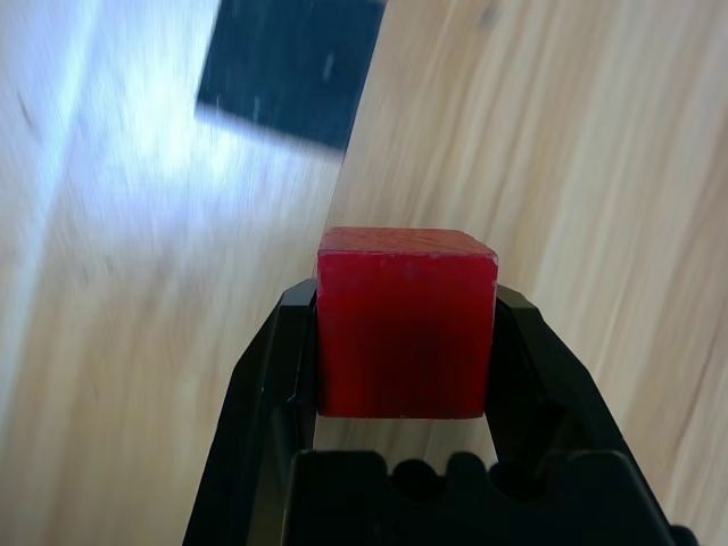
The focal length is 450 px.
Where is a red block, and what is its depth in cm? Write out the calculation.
Location: (405, 302)
Opposite edges: (319, 321), (492, 324)
Apparent size = √((492 - 319)² + (324 - 321)²) = 173 px
Actual size ≈ 4.1 cm
Distance = focal length · actual size / apparent size = 450 · 4.1 / 173 = 10.7 cm
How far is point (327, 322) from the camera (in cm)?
10.6
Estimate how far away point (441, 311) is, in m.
0.104
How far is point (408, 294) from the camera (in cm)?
10.3
